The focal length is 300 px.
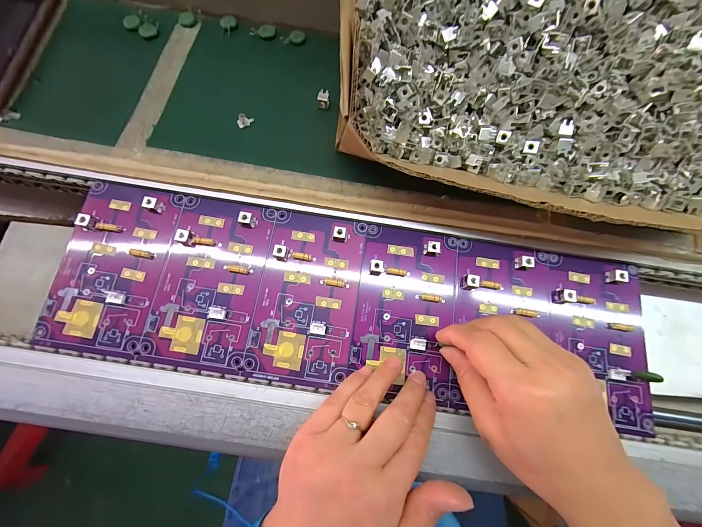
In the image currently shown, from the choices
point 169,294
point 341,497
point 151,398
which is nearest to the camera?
point 341,497

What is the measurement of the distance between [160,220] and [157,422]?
164 millimetres

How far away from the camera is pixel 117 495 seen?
88.7 centimetres

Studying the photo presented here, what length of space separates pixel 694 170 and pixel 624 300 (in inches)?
4.50

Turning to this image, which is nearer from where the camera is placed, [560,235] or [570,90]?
[570,90]

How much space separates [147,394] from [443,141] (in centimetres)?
30.9

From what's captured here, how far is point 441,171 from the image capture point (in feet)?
0.831

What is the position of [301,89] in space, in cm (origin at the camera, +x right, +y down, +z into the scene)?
(-5.0, -17.7, 30.2)

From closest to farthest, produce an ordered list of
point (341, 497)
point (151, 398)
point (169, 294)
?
point (341, 497) < point (151, 398) < point (169, 294)

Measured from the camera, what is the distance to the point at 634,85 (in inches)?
9.17

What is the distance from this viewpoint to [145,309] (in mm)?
245

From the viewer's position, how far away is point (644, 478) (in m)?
0.170

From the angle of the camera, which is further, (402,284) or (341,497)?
(402,284)

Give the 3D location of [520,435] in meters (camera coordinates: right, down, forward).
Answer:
(0.096, 0.097, 0.168)

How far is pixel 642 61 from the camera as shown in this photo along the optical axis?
8.85 inches

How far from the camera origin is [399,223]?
0.266 metres

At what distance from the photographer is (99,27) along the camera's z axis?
1.064 feet

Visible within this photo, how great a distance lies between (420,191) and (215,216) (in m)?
0.186

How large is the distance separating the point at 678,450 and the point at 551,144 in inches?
10.40

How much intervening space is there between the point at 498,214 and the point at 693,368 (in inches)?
10.34

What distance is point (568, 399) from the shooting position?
0.528 ft

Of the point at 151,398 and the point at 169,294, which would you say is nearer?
the point at 151,398

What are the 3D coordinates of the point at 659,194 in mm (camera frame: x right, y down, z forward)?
(249, -56, 239)
